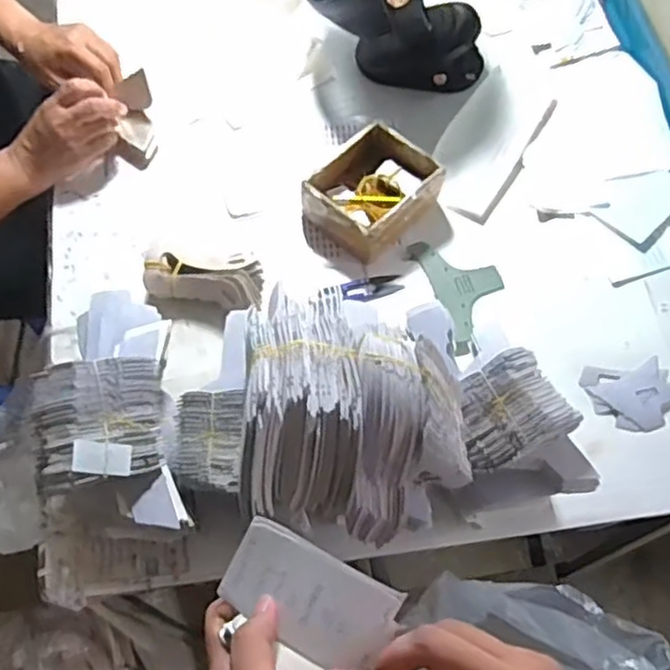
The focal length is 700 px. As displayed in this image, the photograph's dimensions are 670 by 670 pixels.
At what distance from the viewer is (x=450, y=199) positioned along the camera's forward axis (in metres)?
0.82

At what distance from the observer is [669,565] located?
1437 millimetres

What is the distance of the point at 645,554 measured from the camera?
1.45 meters

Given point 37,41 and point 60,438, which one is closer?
point 60,438

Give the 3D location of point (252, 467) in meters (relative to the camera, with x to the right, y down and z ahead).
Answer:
(-0.052, 0.083, 0.434)

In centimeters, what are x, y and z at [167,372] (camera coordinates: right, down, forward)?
(-16.9, 3.8, 71.2)

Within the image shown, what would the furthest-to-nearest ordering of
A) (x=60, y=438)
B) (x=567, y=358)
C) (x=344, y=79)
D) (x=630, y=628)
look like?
(x=344, y=79) → (x=567, y=358) → (x=60, y=438) → (x=630, y=628)

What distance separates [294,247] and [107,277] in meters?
0.20

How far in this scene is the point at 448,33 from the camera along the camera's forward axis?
2.838ft

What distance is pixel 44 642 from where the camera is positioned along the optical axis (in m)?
1.20

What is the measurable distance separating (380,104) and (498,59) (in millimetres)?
166

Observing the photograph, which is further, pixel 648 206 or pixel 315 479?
pixel 648 206

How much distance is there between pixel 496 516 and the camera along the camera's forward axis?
0.64 m

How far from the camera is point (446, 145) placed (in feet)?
2.83

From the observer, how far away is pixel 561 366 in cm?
72.7

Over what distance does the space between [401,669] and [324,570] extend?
67 mm

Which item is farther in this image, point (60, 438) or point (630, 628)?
point (60, 438)

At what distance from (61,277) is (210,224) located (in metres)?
0.17

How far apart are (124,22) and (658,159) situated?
68.2cm

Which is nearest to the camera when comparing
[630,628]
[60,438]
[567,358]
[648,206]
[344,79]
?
[630,628]

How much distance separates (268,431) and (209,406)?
13.4 cm

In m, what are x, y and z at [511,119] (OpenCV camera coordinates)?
(0.215, -0.261, 0.868)

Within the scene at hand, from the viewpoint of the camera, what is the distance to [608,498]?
658 millimetres
